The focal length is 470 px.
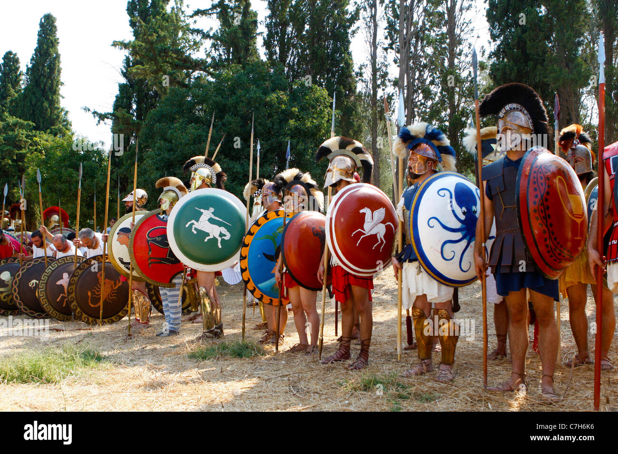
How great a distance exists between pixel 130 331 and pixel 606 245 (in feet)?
16.4

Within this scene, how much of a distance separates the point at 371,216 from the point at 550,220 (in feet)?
4.62

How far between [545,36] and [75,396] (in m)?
11.7

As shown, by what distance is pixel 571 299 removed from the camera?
3855mm

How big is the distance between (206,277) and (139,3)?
17.7 meters

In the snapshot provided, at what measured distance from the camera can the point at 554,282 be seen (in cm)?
304

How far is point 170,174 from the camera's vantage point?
10836mm

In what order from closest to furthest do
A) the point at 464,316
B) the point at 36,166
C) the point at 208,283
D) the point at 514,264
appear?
the point at 514,264 → the point at 208,283 → the point at 464,316 → the point at 36,166

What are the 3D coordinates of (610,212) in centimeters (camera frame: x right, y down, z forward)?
(185, -9, 291)

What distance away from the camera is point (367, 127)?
19469 millimetres

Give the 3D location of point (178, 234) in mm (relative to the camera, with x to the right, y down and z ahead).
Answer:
(-1428, 86, 5156)

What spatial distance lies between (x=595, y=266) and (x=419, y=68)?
12.4 metres

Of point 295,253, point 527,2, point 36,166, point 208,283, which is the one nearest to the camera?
point 295,253

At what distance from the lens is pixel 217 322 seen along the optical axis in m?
5.46

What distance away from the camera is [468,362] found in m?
4.18

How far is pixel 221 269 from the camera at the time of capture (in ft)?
17.5

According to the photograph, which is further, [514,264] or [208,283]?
[208,283]

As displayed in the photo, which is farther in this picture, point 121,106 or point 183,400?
point 121,106

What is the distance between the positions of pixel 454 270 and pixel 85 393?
287 centimetres

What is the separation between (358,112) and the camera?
17.1 m

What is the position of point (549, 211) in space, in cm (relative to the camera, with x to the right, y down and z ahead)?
(143, -9, 282)

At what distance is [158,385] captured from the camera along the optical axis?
3.71 metres

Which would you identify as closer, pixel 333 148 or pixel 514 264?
pixel 514 264
